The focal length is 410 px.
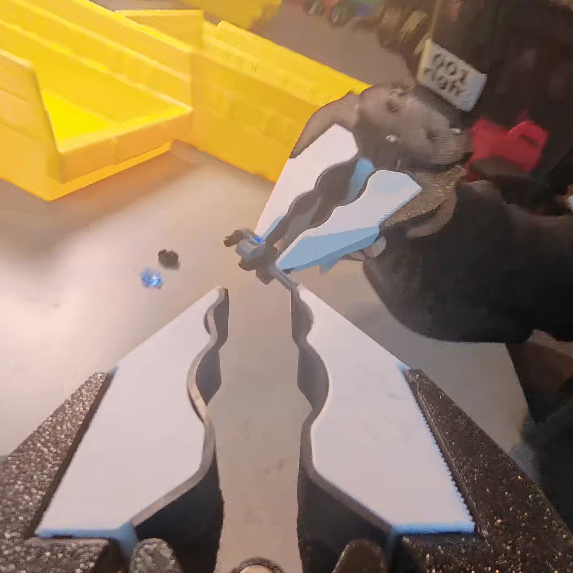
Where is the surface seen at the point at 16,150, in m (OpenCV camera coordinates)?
(-0.205, -0.099, 0.312)

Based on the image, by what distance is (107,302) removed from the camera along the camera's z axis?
0.270m

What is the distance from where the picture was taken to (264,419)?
9.37 inches

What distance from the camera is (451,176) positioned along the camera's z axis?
0.249 metres

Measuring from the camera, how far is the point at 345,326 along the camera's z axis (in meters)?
0.113

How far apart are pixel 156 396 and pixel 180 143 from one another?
1.584ft

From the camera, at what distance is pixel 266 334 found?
0.978 ft

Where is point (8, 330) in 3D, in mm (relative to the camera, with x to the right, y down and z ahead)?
(-162, 28, 226)

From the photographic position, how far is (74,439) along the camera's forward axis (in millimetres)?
73

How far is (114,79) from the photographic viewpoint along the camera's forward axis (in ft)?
1.529

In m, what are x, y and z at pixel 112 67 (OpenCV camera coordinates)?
(-0.191, -0.231, 0.465)

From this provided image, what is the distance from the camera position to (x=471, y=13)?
0.713 feet

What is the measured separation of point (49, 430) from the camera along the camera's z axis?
0.075 metres
